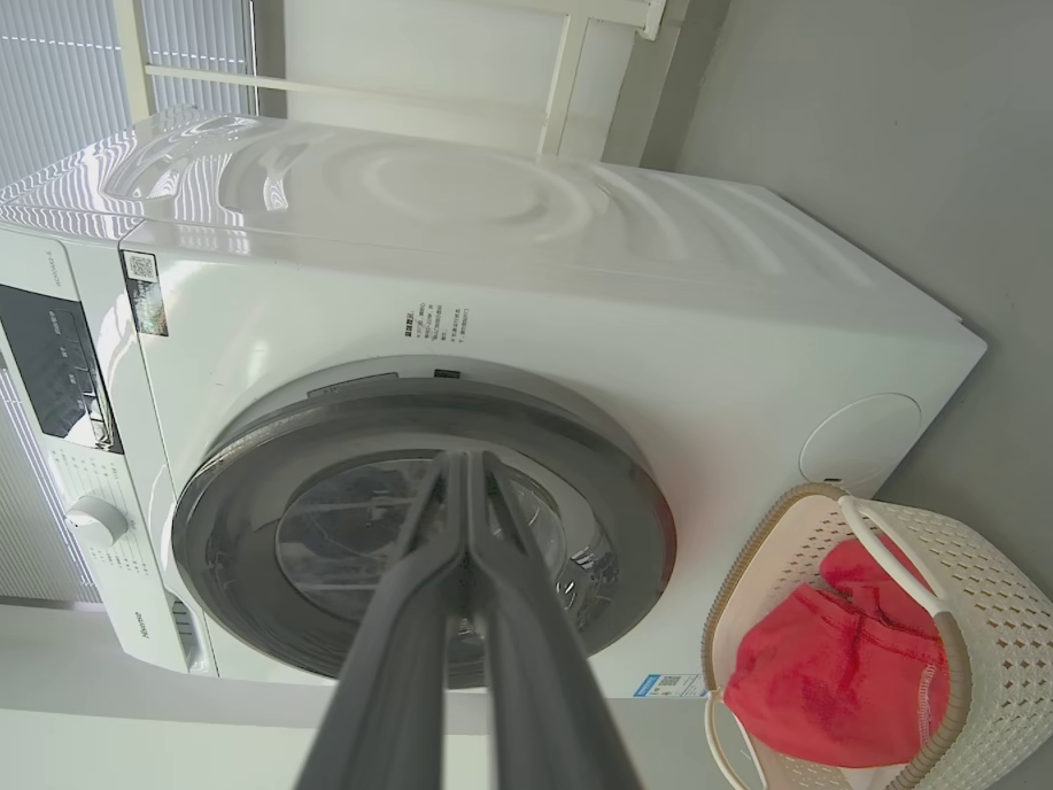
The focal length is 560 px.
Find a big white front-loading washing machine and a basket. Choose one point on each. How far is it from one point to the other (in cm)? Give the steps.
Big white front-loading washing machine: pixel (303, 303), depth ≈ 41.8 cm
Basket: pixel (1013, 644), depth ≈ 35.6 cm
Gap in the image plane ≈ 53.6 cm
Depth gap = 41.8 - 35.6 = 6.2 cm
Total distance = √(gap in the image plane² + depth gap²) = √(53.6² + 6.2²) = 54.0 cm
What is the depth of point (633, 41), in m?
1.151
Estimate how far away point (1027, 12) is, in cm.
45.1
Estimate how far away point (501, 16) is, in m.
1.125
